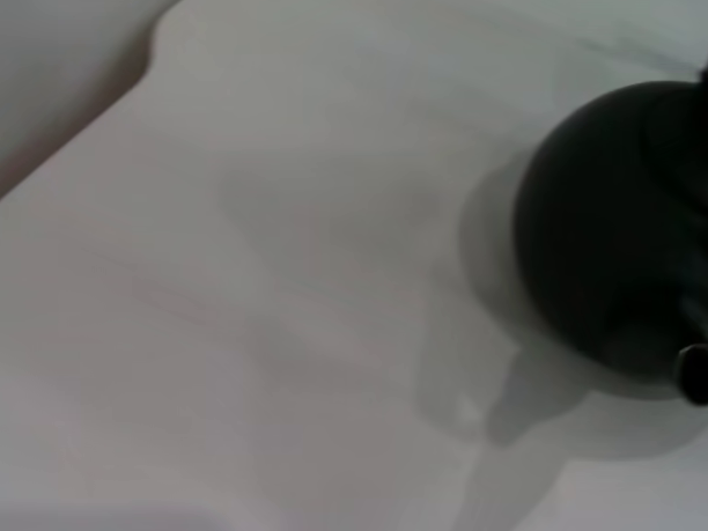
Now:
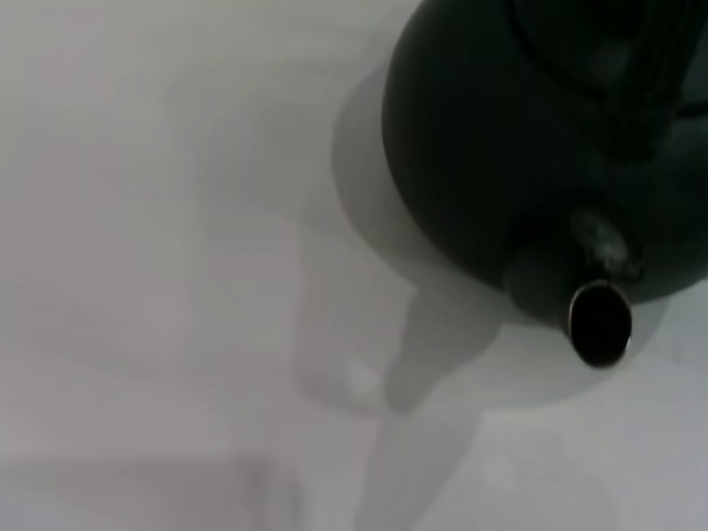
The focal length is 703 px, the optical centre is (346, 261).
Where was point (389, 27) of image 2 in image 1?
[516, 137]
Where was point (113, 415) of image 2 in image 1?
[270, 398]
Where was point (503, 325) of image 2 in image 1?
[593, 391]
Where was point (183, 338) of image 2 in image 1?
[328, 350]
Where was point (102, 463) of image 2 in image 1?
[258, 433]
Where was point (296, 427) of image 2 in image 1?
[412, 438]
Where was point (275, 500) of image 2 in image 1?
[391, 491]
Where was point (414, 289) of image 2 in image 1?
[519, 349]
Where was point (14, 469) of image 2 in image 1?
[190, 423]
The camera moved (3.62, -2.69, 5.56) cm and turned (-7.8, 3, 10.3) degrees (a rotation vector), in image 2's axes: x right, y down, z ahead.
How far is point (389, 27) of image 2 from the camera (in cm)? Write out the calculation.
Same point in image 1: (516, 137)
Lens distortion: small
With the camera's turn undone = (516, 137) rotated by (7.8, -3, -10.3) degrees = (449, 11)
Parallax in x = 449 − 389 = 60 px
Pixels from centre = 449 − 346 = 103 px
Depth = (focal length × move right − pixels from centre × move ahead) ÷ parallax = (703 × 3.62 − 103 × 5.56) ÷ 60 = (2544.86 − 572.68) ÷ 60 = 1972.18 ÷ 60 = 32.9 cm
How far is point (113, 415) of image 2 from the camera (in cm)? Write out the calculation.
Same point in image 1: (270, 398)
Lens distortion: small
With the camera's turn undone = (270, 398) rotated by (7.8, -3, -10.3) degrees = (251, 316)
Parallax in x = 251 − 113 = 138 px
Pixels from centre = 251 − 346 = -95 px
Depth = (focal length × move right − pixels from centre × move ahead) ÷ parallax = (703 × 3.62 − (-95) × 5.56) ÷ 138 = (2544.86 − (-528.2)) ÷ 138 = 3073.06 ÷ 138 = 22.3 cm
